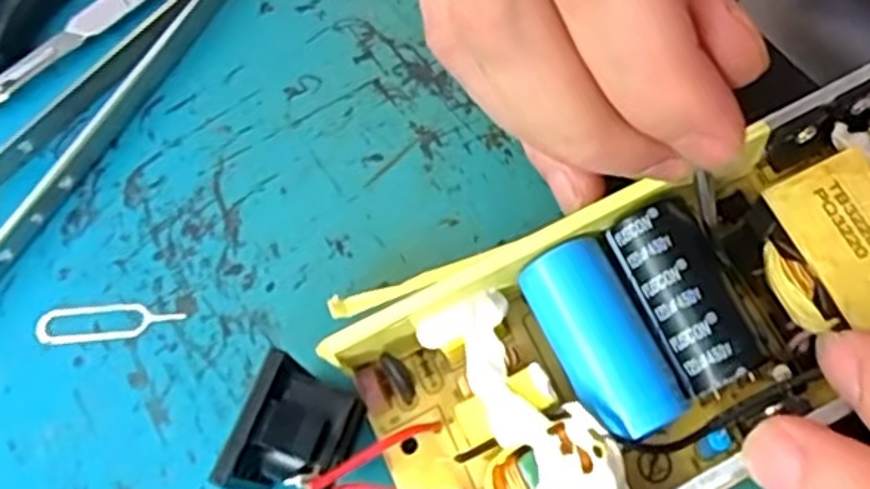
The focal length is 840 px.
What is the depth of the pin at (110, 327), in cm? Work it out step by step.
Edge pixels: (34, 327), (188, 316)
Real span ≈ 3.4 cm
Span in the image = √((188 - 34)² + (327 - 316)²) = 154 px
Depth = focal length · real span / span in the image = 840 · 3.4 / 154 = 18.5 cm
